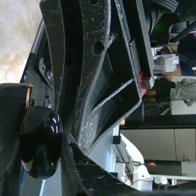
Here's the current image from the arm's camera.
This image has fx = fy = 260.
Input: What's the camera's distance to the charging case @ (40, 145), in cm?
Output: 12.4 cm
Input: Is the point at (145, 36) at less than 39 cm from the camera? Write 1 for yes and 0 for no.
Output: 1
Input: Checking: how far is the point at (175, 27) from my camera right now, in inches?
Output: 12.4 in
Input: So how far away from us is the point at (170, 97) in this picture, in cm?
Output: 504.4 cm
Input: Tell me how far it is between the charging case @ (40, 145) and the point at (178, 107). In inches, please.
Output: 195.3 in
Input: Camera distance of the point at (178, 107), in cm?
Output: 488.5 cm
